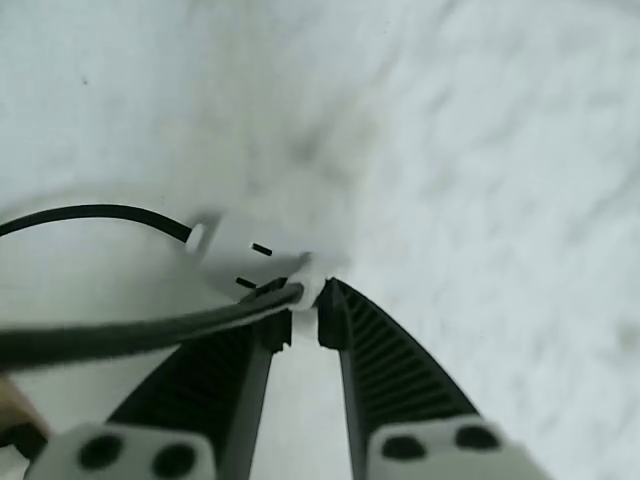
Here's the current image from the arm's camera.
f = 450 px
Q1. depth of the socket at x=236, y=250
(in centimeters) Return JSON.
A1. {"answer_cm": 14.0}

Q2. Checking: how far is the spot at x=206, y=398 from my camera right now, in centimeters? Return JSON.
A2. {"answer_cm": 8.9}

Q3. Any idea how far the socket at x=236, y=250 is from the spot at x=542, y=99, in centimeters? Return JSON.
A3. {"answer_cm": 10.1}

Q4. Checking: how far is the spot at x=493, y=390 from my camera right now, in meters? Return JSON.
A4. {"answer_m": 0.144}

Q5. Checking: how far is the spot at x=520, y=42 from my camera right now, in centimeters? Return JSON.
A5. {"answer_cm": 12.9}

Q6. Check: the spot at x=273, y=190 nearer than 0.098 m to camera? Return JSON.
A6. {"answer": false}

